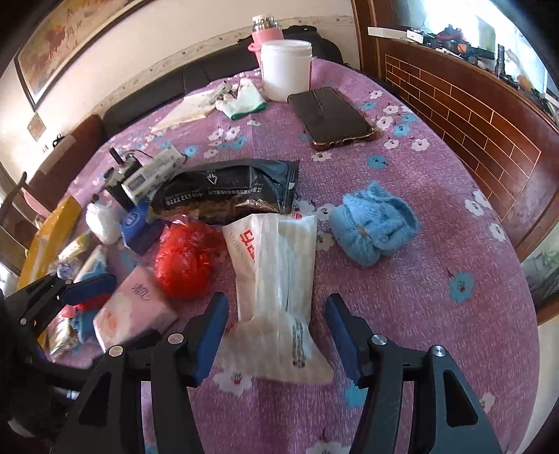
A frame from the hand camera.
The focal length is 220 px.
Q1. Report the depth value at the purple cloth at [437, 314]. Answer in inches. Leave out the unit.
A1. 4.1

Q2. distance from camera to the white wipes packet at [276, 265]? Answer in inches. Leave out the unit.
A2. 4.4

Q3. What's the distance from my viewpoint to point [253, 162]? Answer in inches. Leave out the unit.
A3. 6.3

Q4. How far is the purple cloth at [437, 314] away from the white wipes packet at [276, 265]? Answer in inches. Leave out the unit.
A4. 4.3

Q5. What is the depth value of point [256, 229]? Answer in inches. Leave out the unit.
A5. 5.2

Q6. Need depth of point [424, 282] from the camera. Answer in inches. Leave out the unit.
A6. 4.6

